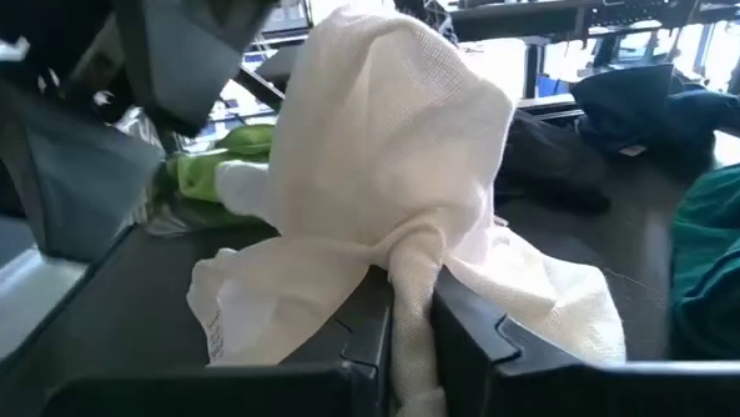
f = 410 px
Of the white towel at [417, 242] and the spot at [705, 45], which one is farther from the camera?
the spot at [705, 45]
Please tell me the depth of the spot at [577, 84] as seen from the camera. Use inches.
about 20.4 in
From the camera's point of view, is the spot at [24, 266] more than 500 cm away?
nope
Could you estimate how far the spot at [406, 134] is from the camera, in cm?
about 10.6 cm
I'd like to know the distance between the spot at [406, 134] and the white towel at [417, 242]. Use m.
about 0.029 m
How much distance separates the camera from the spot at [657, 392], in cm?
about 3.5 cm
